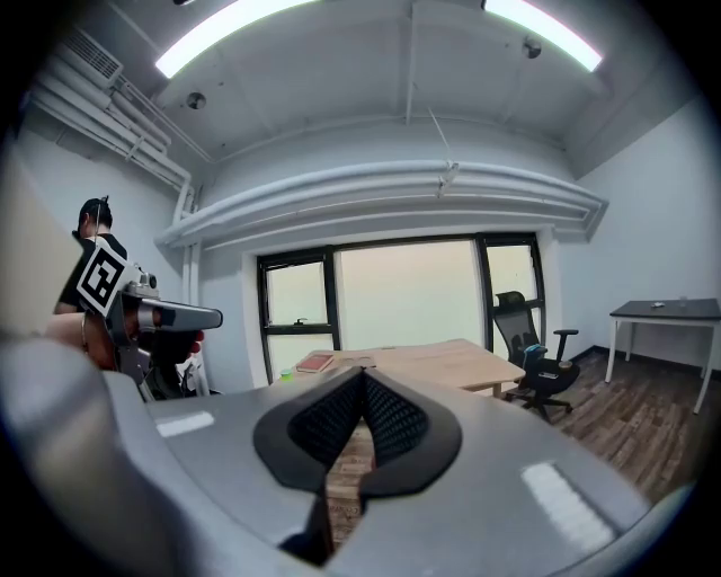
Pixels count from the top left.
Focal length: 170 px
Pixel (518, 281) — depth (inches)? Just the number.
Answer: 63
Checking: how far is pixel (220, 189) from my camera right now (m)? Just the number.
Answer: 1.55
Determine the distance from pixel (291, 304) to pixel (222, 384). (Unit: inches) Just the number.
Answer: 57
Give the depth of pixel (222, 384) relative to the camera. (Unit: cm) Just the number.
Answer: 161
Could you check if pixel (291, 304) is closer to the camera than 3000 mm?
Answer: yes
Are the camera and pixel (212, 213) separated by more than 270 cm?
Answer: no
